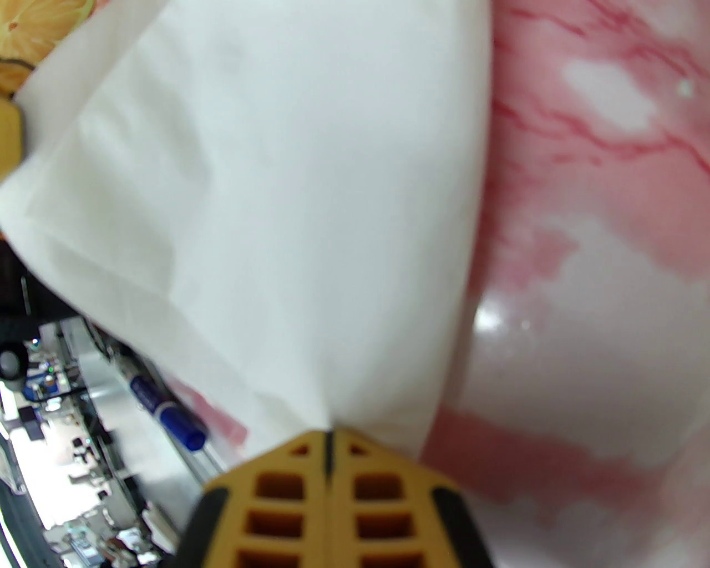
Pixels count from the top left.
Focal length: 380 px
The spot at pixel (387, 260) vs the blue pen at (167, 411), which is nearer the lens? The spot at pixel (387, 260) is in front.
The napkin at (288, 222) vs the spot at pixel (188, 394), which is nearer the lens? The napkin at (288, 222) is in front.
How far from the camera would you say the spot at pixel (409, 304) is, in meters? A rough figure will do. 0.07 m or so.
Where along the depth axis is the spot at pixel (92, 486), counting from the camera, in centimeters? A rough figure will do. The camera is 216 cm from the spot at pixel (92, 486).
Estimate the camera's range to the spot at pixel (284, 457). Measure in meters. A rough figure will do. Estimated at 0.07 m.
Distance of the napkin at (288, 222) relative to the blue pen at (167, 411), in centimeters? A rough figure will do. About 16 cm, straight-line.
